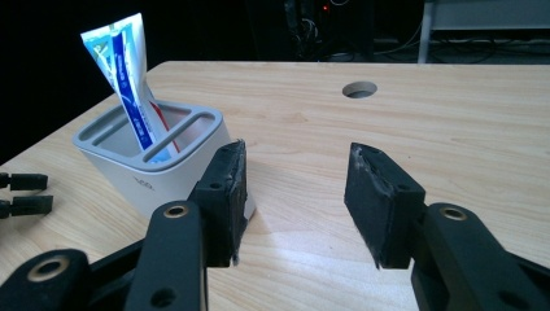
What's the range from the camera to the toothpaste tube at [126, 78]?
23.0 centimetres
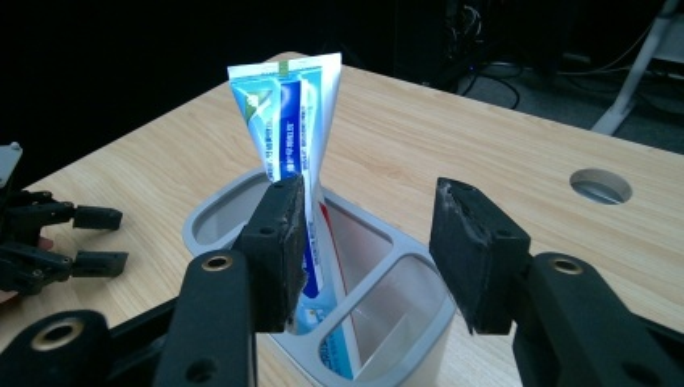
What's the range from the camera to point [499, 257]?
7.3 centimetres
